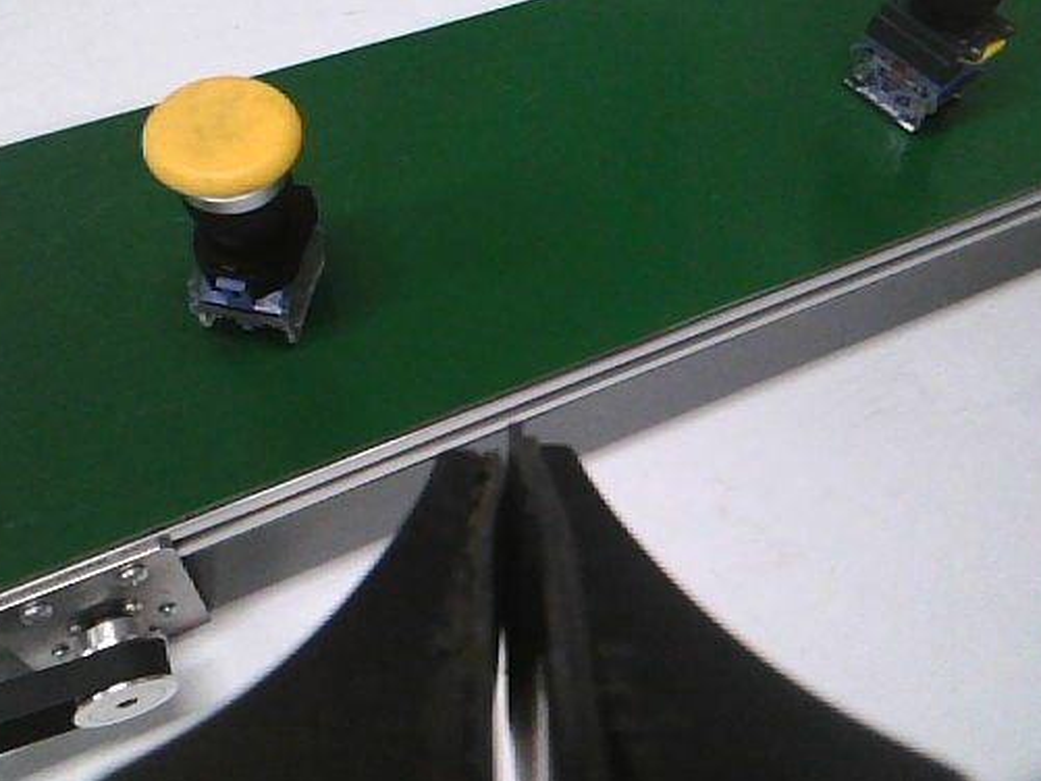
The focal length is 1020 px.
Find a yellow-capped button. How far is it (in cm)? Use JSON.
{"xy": [223, 136], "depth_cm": 24.4}
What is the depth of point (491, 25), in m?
0.378
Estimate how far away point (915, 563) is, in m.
0.343
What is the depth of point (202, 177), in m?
0.240
